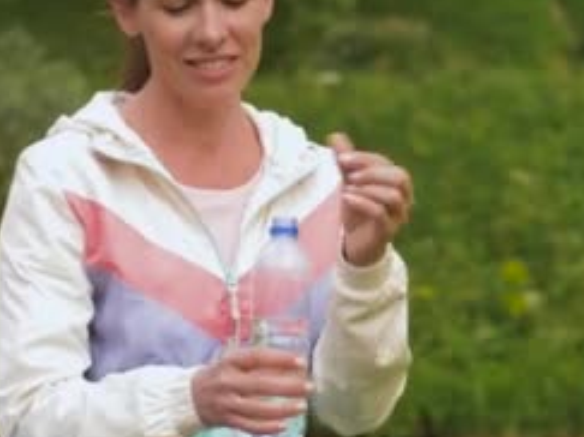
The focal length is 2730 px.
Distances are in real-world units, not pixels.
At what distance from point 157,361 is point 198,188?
10.1 inches

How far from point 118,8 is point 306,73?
2889cm

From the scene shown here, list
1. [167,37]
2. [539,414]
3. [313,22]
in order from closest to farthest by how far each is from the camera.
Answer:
[167,37] < [539,414] < [313,22]

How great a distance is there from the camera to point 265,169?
3876mm

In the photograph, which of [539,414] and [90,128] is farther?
[539,414]

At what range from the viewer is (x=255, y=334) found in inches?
145

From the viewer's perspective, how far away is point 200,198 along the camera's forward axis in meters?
3.83

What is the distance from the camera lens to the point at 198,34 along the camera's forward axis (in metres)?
3.75

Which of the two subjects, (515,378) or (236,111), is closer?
(236,111)

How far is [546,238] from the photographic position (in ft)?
95.3

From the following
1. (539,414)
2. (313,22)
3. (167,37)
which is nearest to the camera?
(167,37)

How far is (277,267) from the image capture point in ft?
12.3

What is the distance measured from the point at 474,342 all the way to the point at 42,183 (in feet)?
78.4

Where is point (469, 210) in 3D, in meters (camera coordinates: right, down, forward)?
(1.94, -0.09, 29.73)

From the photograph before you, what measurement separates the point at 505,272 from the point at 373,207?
82.5 feet

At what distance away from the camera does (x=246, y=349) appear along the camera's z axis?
11.4 ft

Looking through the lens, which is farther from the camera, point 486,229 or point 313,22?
point 313,22

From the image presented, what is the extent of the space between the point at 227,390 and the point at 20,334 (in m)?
0.36

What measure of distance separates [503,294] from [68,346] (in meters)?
24.9

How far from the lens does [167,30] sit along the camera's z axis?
377cm

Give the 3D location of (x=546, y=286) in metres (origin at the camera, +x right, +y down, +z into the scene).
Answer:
(2.66, 0.72, 28.57)

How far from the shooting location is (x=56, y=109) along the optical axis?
87.3ft

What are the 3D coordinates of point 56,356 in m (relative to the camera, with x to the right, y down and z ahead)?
(-0.32, 0.19, 3.68)
